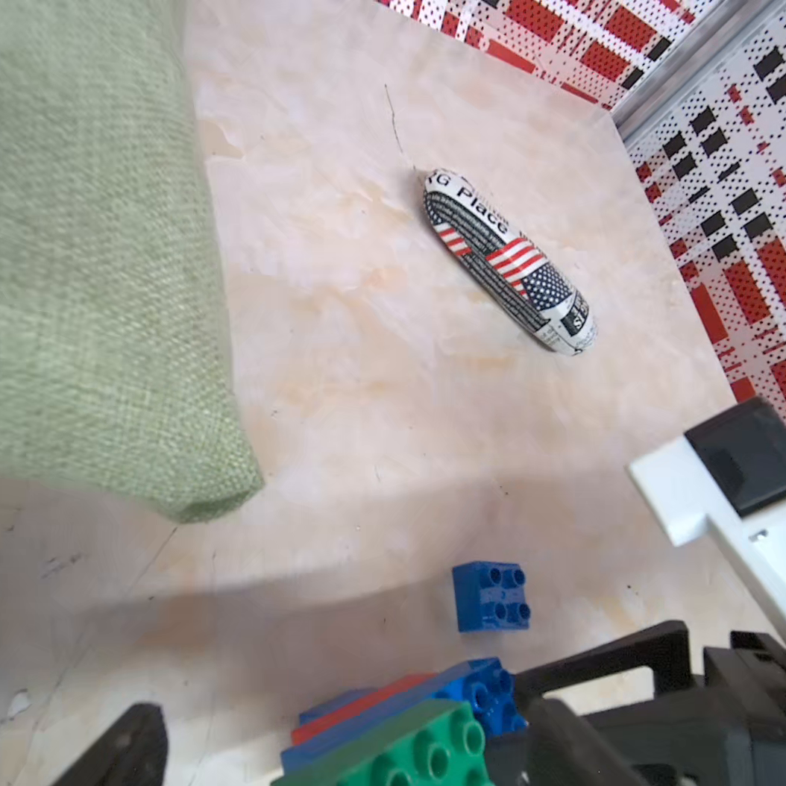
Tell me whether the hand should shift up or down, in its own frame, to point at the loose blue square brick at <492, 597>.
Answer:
down
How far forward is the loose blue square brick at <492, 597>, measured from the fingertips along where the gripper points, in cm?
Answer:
13.1 cm
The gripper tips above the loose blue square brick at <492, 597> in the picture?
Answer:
no
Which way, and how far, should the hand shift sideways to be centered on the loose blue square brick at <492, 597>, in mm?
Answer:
75 mm to the right
